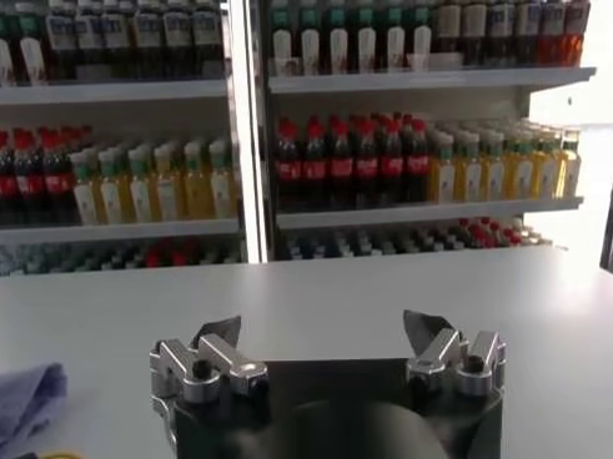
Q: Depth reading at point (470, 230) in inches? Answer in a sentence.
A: Point (470, 230) sits about 51.3 inches away.
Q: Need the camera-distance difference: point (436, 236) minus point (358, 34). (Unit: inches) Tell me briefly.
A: By about 10.7 inches.
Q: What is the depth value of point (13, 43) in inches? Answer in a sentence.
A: That's 40.8 inches.
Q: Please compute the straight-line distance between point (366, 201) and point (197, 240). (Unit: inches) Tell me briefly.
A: About 22.1 inches, straight-line.
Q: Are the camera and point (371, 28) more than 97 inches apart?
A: No
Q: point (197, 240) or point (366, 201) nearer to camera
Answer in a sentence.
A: The closer one is point (366, 201).
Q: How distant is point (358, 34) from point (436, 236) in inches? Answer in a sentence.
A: I'd say 25.9 inches.
